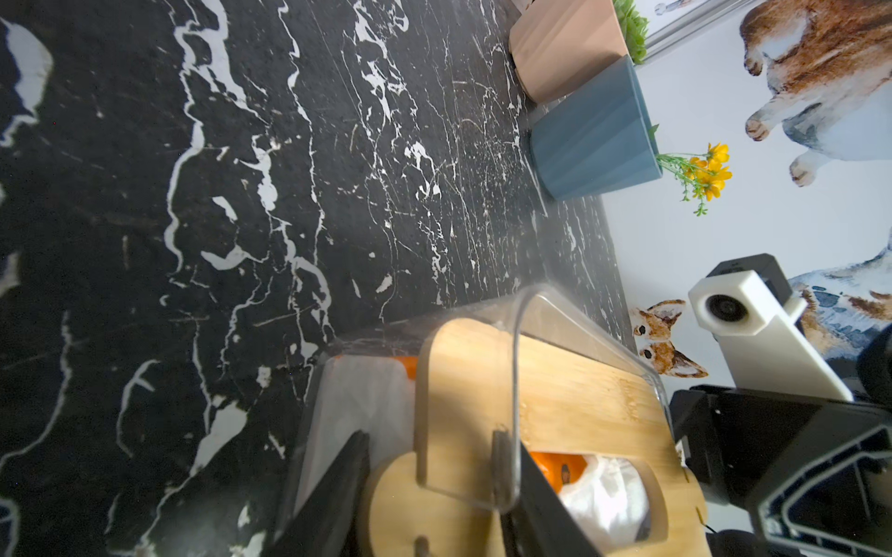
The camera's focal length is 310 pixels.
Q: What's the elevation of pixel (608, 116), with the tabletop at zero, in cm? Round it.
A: 9
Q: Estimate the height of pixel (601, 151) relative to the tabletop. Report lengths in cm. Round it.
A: 8
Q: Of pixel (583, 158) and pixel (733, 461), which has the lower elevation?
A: pixel (583, 158)
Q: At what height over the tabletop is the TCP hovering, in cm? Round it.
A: 7
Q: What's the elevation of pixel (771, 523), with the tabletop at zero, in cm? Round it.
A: 14
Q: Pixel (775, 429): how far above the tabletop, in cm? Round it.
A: 15
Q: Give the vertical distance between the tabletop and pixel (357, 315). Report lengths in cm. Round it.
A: 0
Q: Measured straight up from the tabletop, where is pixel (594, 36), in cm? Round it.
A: 10
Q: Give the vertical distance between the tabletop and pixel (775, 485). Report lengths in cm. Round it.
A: 14
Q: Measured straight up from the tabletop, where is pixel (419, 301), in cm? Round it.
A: 0
